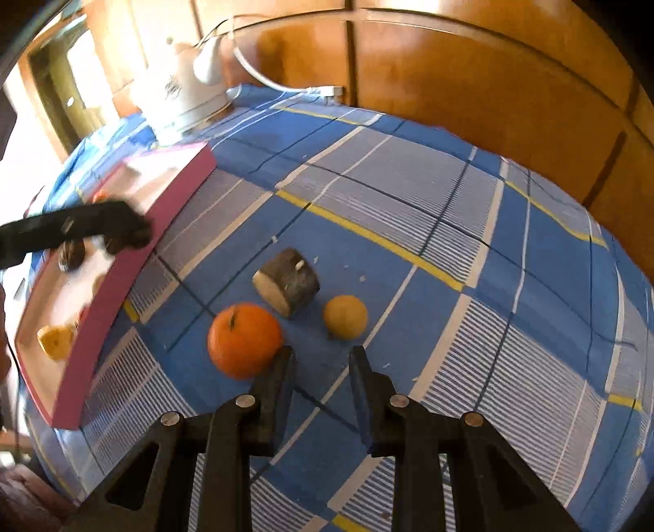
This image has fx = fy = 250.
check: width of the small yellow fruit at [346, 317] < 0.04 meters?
yes

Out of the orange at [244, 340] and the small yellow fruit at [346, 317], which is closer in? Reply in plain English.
Of the small yellow fruit at [346, 317] and the orange at [244, 340], the one nearer the lens is the orange.

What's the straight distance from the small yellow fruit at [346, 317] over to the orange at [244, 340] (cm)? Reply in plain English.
The small yellow fruit at [346, 317] and the orange at [244, 340] are 5.2 centimeters apart.

